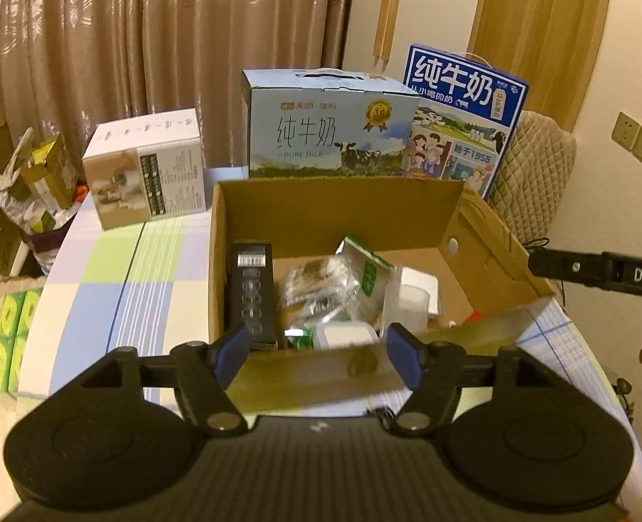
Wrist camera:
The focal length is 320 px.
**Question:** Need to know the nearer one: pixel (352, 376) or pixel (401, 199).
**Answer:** pixel (352, 376)

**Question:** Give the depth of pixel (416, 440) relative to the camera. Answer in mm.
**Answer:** 54

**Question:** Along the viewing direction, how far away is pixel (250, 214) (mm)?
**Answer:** 369

